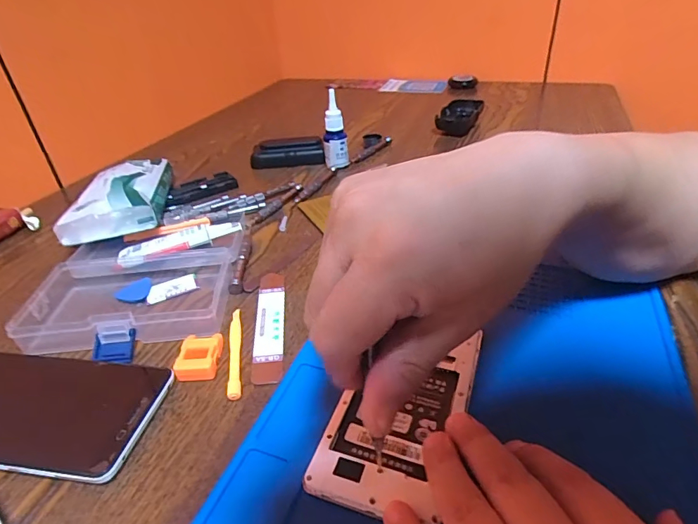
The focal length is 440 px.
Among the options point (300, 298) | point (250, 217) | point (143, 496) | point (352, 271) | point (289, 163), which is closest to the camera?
point (352, 271)

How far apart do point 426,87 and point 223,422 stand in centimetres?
81.2

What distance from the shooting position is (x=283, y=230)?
44.2 cm

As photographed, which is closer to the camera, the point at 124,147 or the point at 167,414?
the point at 167,414

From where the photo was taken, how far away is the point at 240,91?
41.65 inches

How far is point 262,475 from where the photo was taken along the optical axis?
8.82 inches

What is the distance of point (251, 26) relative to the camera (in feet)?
2.60

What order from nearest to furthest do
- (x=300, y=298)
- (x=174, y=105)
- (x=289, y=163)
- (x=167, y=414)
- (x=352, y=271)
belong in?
(x=352, y=271), (x=167, y=414), (x=300, y=298), (x=289, y=163), (x=174, y=105)

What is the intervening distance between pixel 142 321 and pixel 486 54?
101.9 cm

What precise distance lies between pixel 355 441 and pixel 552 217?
0.15 metres

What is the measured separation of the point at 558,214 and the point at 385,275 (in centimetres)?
8.6

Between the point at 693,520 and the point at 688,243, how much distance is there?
17.0 centimetres

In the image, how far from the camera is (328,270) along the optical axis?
0.17 metres

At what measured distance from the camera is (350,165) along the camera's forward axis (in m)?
0.57

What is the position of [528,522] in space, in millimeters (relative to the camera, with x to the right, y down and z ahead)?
(66, 96, 161)

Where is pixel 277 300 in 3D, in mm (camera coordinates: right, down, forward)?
(-57, 30, 346)

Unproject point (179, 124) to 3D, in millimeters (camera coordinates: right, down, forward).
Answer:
(-455, -370, 1175)

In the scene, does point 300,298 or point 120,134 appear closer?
point 300,298

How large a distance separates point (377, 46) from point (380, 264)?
92.4cm

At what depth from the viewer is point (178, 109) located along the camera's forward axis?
1.10 m

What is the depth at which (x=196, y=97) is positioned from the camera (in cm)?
106.1

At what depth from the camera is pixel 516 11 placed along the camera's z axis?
965mm

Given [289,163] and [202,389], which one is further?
[289,163]
